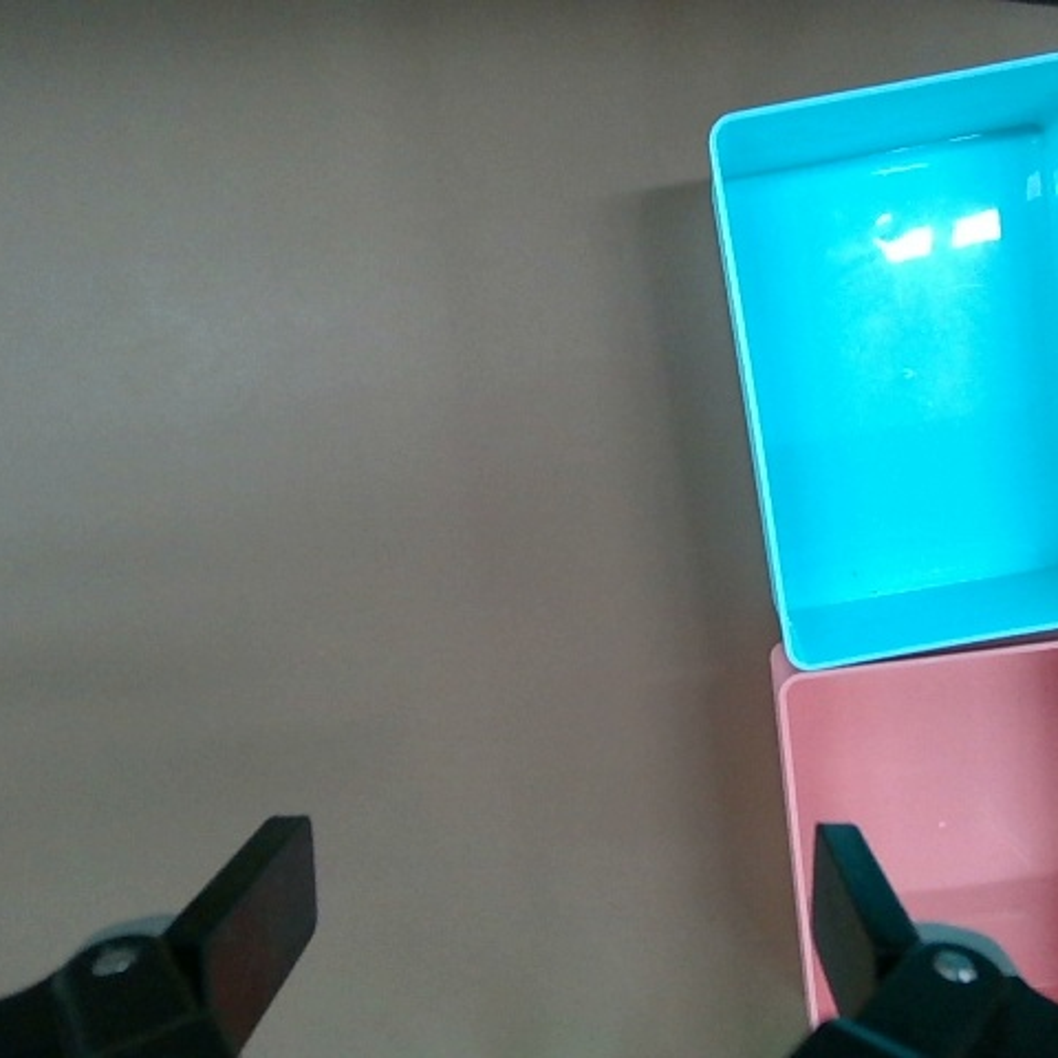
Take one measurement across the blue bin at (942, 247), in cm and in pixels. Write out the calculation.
Physical span: about 32.3 cm
Edge pixels: (924, 81), (1008, 636)
Apparent span = sqrt((1008 - 924)^2 + (636 - 81)^2) = 561 px
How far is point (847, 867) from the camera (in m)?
0.13
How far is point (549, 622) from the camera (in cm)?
61.0
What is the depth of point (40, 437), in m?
0.59
